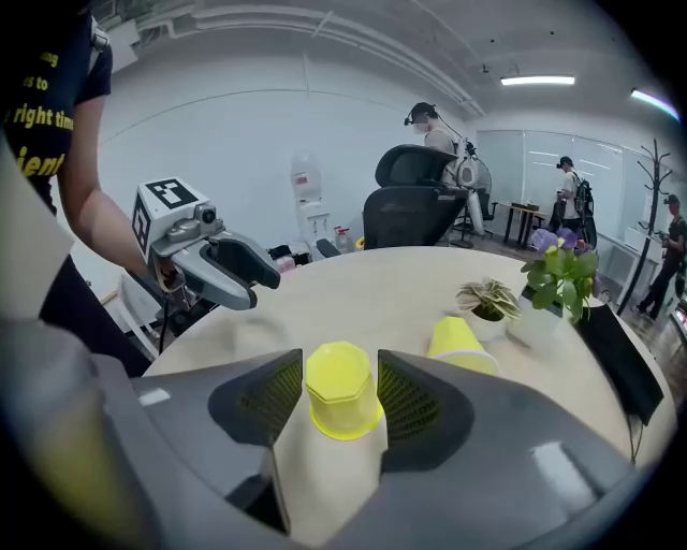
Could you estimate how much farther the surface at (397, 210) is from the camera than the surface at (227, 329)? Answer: 22.8 cm.
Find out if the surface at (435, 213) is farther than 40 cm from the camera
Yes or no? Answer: Yes.
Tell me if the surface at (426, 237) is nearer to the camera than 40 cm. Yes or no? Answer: No.
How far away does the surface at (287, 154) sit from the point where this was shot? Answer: 137.5 cm.
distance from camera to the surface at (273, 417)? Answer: 7.0 cm.
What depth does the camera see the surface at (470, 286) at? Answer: 18.2 cm.
